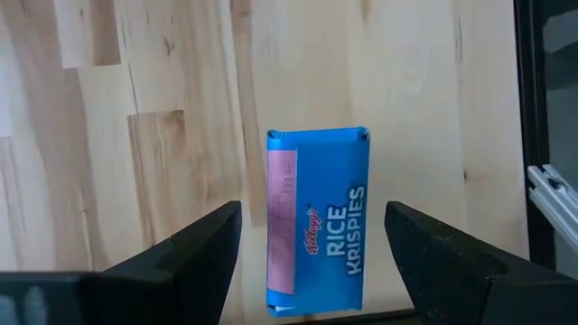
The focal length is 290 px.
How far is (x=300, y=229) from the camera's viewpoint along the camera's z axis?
0.371 feet

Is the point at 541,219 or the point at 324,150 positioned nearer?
the point at 324,150

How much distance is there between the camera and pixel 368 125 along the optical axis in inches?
9.52

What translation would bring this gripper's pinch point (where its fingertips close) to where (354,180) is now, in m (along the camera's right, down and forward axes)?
(0.015, -0.013, 0.004)

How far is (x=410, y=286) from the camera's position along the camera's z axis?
0.297 ft

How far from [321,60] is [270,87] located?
0.154 ft

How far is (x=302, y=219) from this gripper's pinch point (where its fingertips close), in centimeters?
0.7

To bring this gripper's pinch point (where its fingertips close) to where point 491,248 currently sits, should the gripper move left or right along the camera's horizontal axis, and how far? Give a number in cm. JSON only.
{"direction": "right", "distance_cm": 3.8}

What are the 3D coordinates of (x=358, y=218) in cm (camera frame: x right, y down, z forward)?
(2.6, 2.1, 11.5)

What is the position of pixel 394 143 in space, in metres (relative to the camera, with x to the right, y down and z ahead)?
(0.086, -0.018, 0.244)

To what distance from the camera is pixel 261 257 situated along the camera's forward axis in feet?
0.787

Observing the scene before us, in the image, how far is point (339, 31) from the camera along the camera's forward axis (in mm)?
237

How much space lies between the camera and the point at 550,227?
24.8cm

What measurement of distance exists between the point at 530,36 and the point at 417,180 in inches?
6.20

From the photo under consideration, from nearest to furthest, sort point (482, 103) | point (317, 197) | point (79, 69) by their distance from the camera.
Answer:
1. point (317, 197)
2. point (79, 69)
3. point (482, 103)

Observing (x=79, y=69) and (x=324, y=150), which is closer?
(x=324, y=150)

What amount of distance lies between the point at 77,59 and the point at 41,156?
0.081m

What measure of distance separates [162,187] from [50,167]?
8.7cm

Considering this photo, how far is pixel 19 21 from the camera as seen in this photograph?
22.1cm

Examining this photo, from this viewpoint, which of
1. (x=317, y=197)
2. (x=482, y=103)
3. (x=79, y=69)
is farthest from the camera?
(x=482, y=103)

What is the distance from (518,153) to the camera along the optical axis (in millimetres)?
252

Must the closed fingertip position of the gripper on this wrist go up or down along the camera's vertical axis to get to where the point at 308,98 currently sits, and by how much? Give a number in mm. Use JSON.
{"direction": "up", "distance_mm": 73}

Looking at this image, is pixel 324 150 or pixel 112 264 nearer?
pixel 324 150

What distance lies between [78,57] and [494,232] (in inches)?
14.67

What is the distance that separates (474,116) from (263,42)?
18.8 centimetres

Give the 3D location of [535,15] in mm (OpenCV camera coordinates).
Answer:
(209, -128, 247)

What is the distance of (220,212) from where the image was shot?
93 millimetres
